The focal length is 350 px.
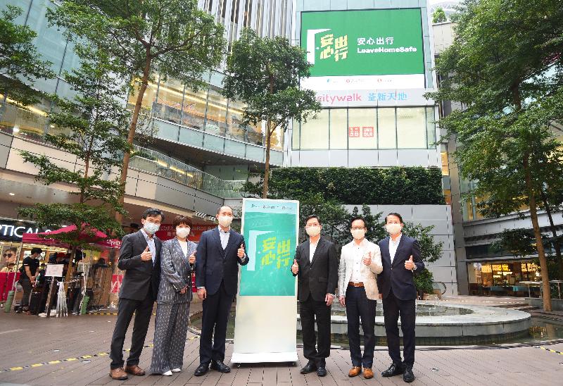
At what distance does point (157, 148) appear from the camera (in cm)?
2369

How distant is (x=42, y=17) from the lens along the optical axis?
15727 millimetres

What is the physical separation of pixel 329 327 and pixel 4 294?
13624 mm

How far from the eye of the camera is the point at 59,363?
4.54 meters

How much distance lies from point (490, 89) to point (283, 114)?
28.7ft

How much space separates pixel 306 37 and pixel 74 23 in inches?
639

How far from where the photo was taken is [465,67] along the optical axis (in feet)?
55.7

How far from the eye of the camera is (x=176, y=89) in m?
24.2

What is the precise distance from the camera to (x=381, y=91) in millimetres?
23281

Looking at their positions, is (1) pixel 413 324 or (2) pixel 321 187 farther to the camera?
(2) pixel 321 187

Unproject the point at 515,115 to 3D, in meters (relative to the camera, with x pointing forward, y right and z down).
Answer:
(12.14, 8.14, -2.70)

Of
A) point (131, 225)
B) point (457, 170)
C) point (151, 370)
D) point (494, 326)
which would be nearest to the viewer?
point (151, 370)

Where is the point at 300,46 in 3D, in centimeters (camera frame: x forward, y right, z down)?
(2439, 135, -1025)

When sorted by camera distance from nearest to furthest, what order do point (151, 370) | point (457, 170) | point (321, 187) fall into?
point (151, 370) < point (321, 187) < point (457, 170)

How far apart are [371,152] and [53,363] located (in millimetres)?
20903

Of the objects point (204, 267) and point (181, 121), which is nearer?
point (204, 267)

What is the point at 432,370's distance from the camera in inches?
174

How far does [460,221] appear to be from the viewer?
27.6 m

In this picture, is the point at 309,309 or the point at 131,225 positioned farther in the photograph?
the point at 131,225

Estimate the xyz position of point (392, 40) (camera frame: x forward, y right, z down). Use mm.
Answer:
(24016, 7624, -10480)

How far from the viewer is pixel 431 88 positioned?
75.1 ft

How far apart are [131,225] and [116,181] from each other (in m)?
2.07

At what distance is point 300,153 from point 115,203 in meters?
14.7
